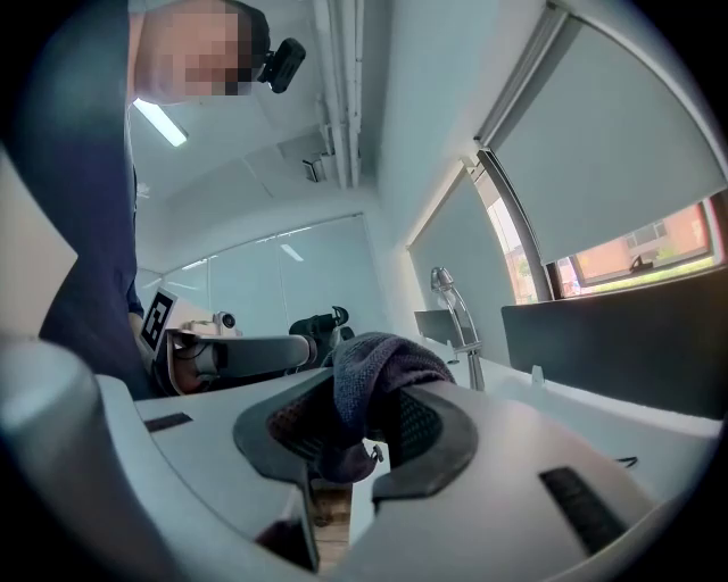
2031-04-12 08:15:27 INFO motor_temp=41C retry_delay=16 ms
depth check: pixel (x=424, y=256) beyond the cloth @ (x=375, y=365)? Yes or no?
yes
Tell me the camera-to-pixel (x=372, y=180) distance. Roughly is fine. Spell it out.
seven feet
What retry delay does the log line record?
The log line records a retry delay of 16 ms.
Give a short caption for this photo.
A gripper holds a bunched-up cloth while a person stands nearby in a room with windows.
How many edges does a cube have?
Twelve edges
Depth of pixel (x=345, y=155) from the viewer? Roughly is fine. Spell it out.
six feet
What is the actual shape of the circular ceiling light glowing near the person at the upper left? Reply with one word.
Rectangular
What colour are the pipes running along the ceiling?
White or off-white
